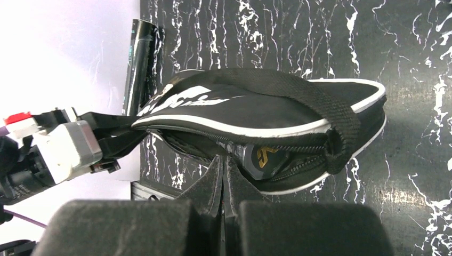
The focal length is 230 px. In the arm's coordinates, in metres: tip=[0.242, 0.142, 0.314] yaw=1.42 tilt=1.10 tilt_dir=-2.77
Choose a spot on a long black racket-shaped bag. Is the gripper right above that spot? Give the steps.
Long black racket-shaped bag: at (294, 125)
Where the gripper would land: (356, 146)
Error right in the picture ~ 0.048 m (measured parallel to the ground, though from here the point appears left of the landing spot)
Error up in the picture ~ 0.022 m
Picture right, in the arm's axes = (cos(yaw), sin(yaw)) = (cos(1.42), sin(1.42)) = (0.150, 0.989)
Picture up, in the arm's axes = (-sin(yaw), cos(yaw)) = (-0.989, 0.150)
Move = error right * picture right + error up * picture up = 0.048 * (0.150, 0.989) + 0.022 * (-0.989, 0.150) = (-0.015, 0.051) m
New position = tip + move = (0.242, 0.142) + (-0.015, 0.051) = (0.227, 0.193) m
Length of the move = sqrt((-0.015)**2 + 0.051**2) = 0.053 m
Lined up (within 0.02 m)? 0.053 >= 0.02, so no
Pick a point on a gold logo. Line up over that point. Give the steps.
Gold logo: at (261, 157)
Where the gripper would land: (356, 146)
Error right in the picture ~ 0.022 m (measured parallel to the ground, though from here the point appears left of the landing spot)
Error up in the picture ~ 0.003 m
Picture right, in the arm's axes = (cos(yaw), sin(yaw)) = (cos(1.42), sin(1.42)) = (0.150, 0.989)
Picture up, in the arm's axes = (-sin(yaw), cos(yaw)) = (-0.989, 0.150)
Move = error right * picture right + error up * picture up = 0.022 * (0.150, 0.989) + 0.003 * (-0.989, 0.150) = (0.000, 0.022) m
New position = tip + move = (0.242, 0.142) + (0.000, 0.022) = (0.242, 0.164) m
Length of the move = sqrt(0.000**2 + 0.022**2) = 0.022 m
Lined up before the move (within 0.02 m)? 0.022 >= 0.02, so no
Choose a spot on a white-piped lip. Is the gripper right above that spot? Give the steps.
White-piped lip: at (319, 126)
Where the gripper would land: (356, 146)
Error right in the picture ~ 0.059 m (measured parallel to the ground, though from here the point appears left of the landing spot)
Error up in the picture ~ 0.021 m
Picture right, in the arm's axes = (cos(yaw), sin(yaw)) = (cos(1.42), sin(1.42)) = (0.150, 0.989)
Picture up, in the arm's axes = (-sin(yaw), cos(yaw)) = (-0.989, 0.150)
Move = error right * picture right + error up * picture up = 0.059 * (0.150, 0.989) + 0.021 * (-0.989, 0.150) = (-0.012, 0.062) m
New position = tip + move = (0.242, 0.142) + (-0.012, 0.062) = (0.230, 0.204) m
Length of the move = sqrt((-0.012)**2 + 0.062**2) = 0.063 m
Lined up (within 0.02 m)? 0.063 >= 0.02, so no
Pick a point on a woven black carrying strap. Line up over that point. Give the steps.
Woven black carrying strap: at (267, 82)
Where the gripper would land: (356, 146)
Error right in the picture ~ 0.015 m (measured parallel to the ground, though from here the point appears left of the landing spot)
Error up in the picture ~ 0.053 m
Picture right, in the arm's axes = (cos(yaw), sin(yaw)) = (cos(1.42), sin(1.42)) = (0.150, 0.989)
Picture up, in the arm's axes = (-sin(yaw), cos(yaw)) = (-0.989, 0.150)
Move = error right * picture right + error up * picture up = 0.015 * (0.150, 0.989) + 0.053 * (-0.989, 0.150) = (-0.050, 0.023) m
New position = tip + move = (0.242, 0.142) + (-0.050, 0.023) = (0.192, 0.165) m
Length of the move = sqrt((-0.050)**2 + 0.023**2) = 0.055 m
Lined up before the move (within 0.02 m)? 0.055 >= 0.02, so no
